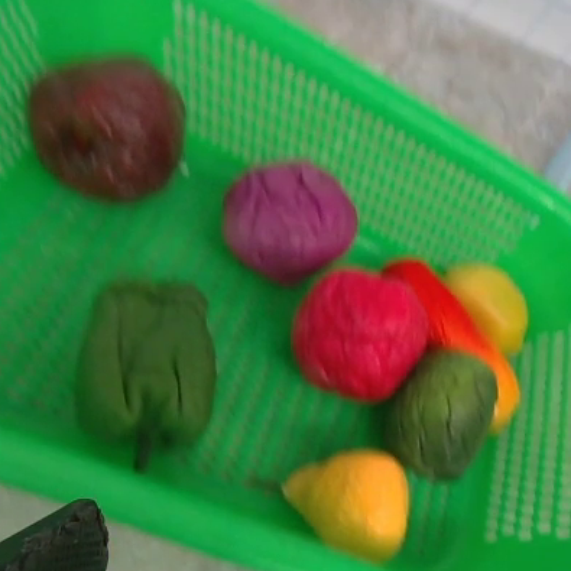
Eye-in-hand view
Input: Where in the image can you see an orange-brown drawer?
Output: Not in the image.
Input: Is a yellow-orange pear visible?
Output: Yes.
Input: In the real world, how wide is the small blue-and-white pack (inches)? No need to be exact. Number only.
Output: Small blue-and-white pack not found.
Input: Let's figure out how wide the green pepper is. Report lengths in inches. No need to be exact. Number only.
Output: 2
